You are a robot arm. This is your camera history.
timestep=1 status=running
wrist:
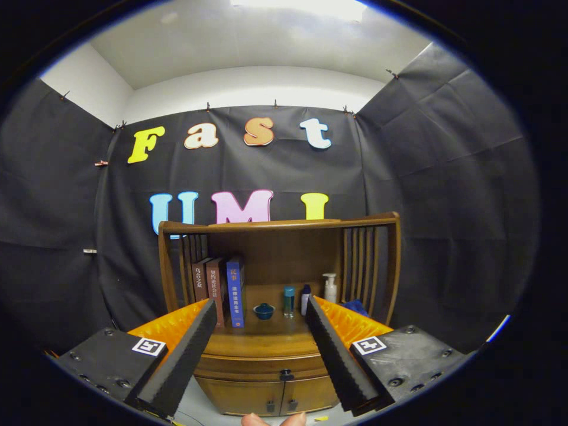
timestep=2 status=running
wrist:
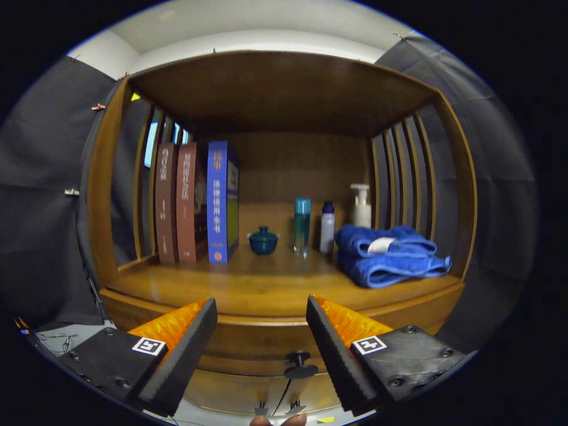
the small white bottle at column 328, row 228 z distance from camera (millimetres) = 434
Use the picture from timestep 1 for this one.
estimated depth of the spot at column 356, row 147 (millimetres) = 1316
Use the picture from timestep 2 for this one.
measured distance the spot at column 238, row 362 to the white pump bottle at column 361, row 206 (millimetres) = 424
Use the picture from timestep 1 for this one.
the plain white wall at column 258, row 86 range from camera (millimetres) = 1452
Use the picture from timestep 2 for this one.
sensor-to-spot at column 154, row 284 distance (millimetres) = 205
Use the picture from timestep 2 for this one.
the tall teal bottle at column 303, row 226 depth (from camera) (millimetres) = 427
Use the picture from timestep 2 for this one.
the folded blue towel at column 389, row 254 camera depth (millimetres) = 237
